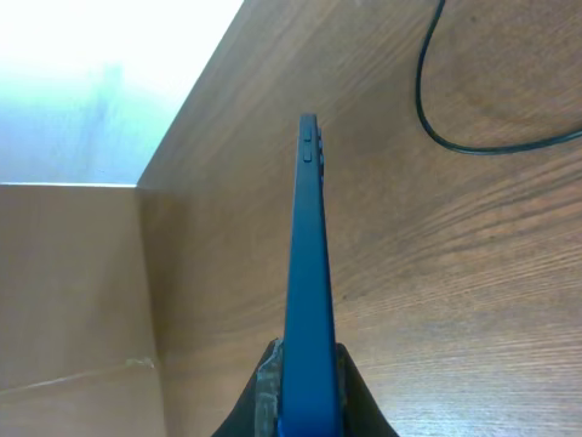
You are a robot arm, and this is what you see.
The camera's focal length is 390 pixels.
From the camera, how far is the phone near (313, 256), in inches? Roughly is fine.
4 inches
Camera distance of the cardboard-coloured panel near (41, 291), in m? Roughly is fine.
0.82 meters
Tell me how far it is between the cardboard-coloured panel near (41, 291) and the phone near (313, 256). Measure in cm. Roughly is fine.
89 centimeters
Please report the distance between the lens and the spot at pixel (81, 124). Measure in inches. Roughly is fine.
28 inches
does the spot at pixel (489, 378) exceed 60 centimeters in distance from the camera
nope
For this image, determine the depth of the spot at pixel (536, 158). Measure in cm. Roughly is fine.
24 centimeters
